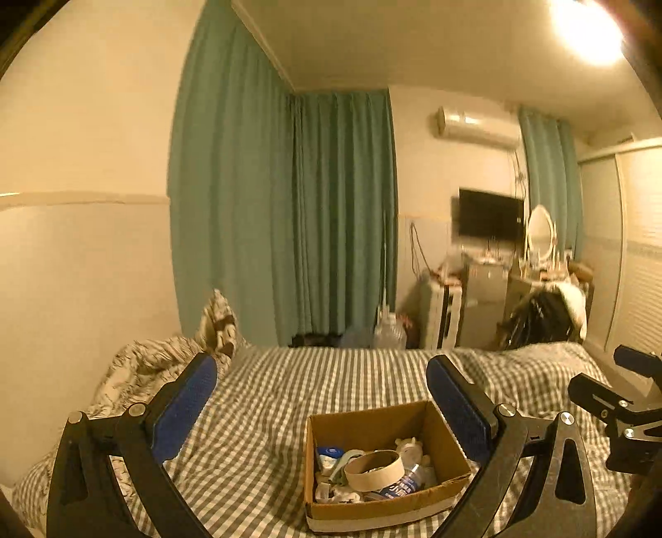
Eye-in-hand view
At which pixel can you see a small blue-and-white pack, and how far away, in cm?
(329, 453), 36.9 cm
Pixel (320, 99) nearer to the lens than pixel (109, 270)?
no
